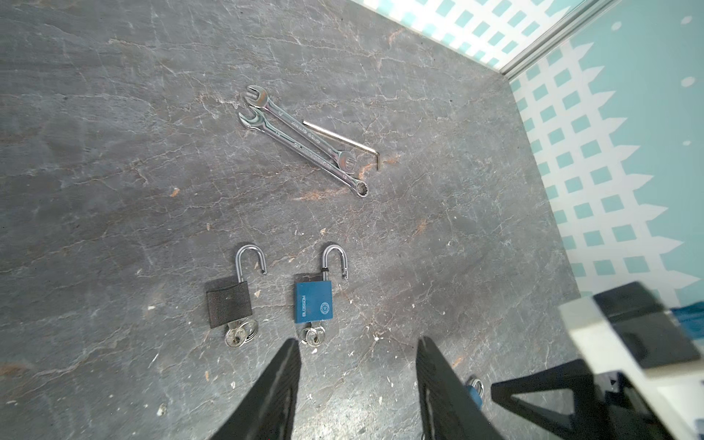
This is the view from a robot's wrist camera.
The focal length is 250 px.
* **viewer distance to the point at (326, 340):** 25 centimeters
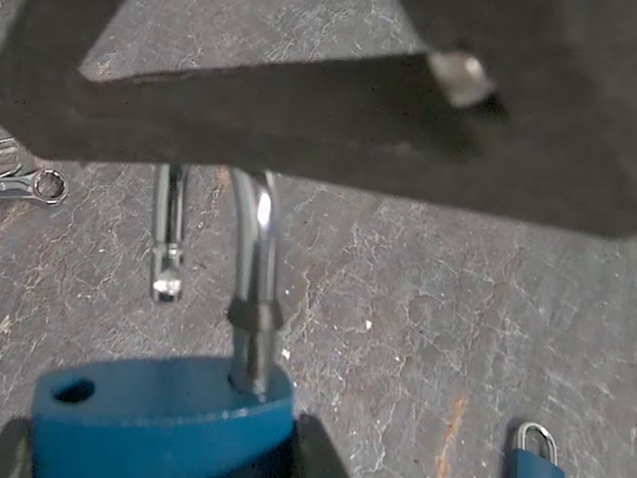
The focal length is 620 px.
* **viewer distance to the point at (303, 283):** 37 centimeters
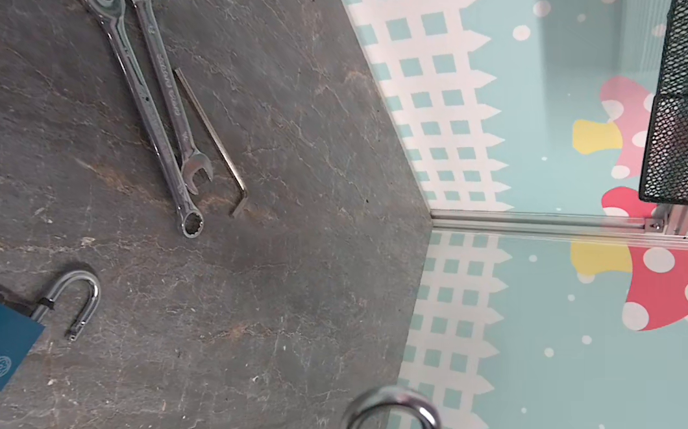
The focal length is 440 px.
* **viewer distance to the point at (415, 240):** 80 centimeters
